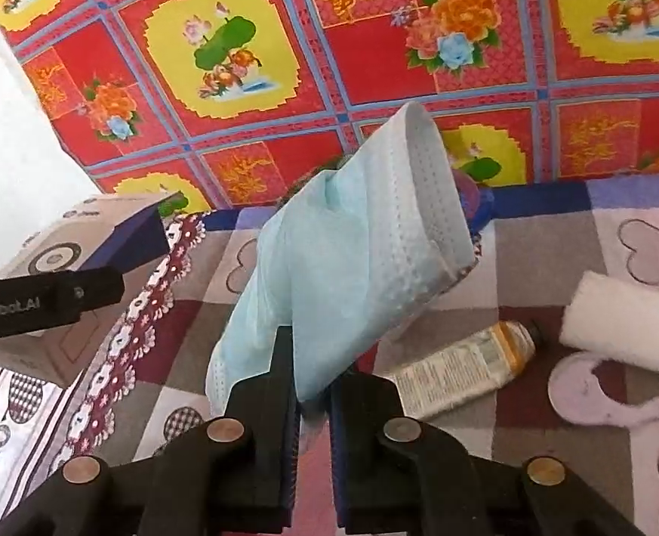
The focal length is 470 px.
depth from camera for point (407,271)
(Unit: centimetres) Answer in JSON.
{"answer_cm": 8}
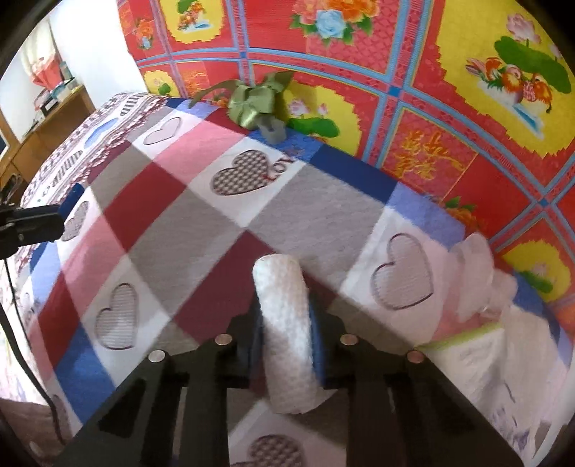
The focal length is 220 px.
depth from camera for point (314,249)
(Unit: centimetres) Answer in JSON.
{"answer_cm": 14}
